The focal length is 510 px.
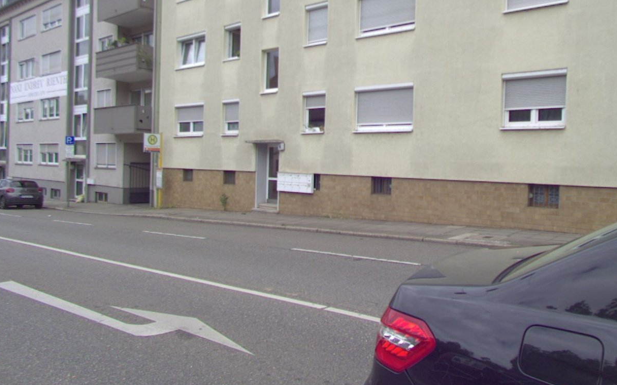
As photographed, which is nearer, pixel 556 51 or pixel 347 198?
pixel 556 51

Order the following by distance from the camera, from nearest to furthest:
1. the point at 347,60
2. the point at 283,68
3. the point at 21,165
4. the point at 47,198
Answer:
1. the point at 347,60
2. the point at 283,68
3. the point at 47,198
4. the point at 21,165

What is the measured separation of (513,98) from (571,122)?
1650 mm

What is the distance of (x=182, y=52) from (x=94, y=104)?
27.0 feet

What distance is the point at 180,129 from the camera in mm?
23454

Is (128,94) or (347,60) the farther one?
(128,94)

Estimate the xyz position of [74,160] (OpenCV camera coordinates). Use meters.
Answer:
(-11.63, -1.60, 26.98)

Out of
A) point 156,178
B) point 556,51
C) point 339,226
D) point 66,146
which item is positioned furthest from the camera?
point 66,146

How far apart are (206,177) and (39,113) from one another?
18.6m

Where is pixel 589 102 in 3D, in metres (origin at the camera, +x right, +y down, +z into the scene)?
(6.43, -1.99, 11.15)

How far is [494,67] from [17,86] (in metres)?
34.8

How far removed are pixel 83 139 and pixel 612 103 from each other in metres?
27.5

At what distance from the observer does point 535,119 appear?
12195mm

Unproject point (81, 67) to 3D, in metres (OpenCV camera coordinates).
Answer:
(-13.31, -7.17, 31.42)

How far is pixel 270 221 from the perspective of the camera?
17.0 m

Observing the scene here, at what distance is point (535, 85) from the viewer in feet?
39.8

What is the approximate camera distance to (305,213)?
696 inches

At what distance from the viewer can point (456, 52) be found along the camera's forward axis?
13.5 meters

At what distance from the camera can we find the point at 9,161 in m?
38.1

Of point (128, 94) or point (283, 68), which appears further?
point (128, 94)

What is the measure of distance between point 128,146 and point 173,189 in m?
5.02

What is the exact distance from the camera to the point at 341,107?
53.9ft

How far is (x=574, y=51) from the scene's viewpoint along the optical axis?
11.3m
